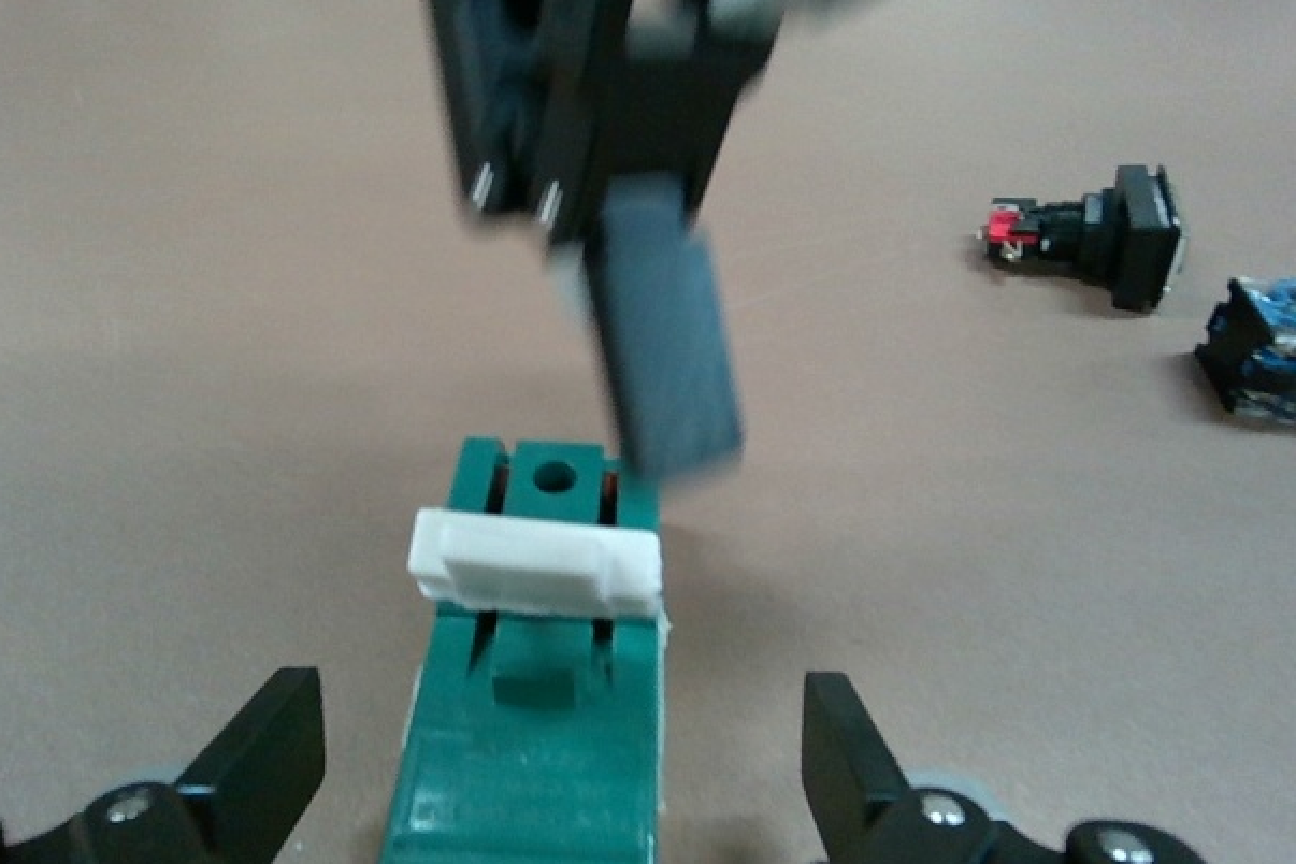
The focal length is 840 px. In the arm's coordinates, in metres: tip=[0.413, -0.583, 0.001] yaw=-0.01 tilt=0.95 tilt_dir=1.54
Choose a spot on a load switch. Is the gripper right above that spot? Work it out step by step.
Load switch: at (534, 764)
Spot straight below the gripper: (562, 719)
Offset right in the image ≈ -0.004 m
Offset up in the image ≈ -0.018 m
Image right, in the arm's axes = (cos(yaw), sin(yaw)) = (cos(-0.01), sin(-0.01)) = (1.000, -0.010)
Image up, in the arm's axes = (-sin(yaw), cos(yaw)) = (0.010, 1.000)
Move = offset right · image right + offset up · image up = -0.004 · (1.000, -0.010) + (-0.018) · (0.010, 1.000) = (-0.004, -0.018) m
Target = tip + move = (0.413, -0.583) + (-0.004, -0.018) = (0.409, -0.601) m
Length of the move = √((-0.004)² + (-0.018)²) = 0.018 m
Lined up (within 0.02 m)? 0.018 < 0.02, so yes
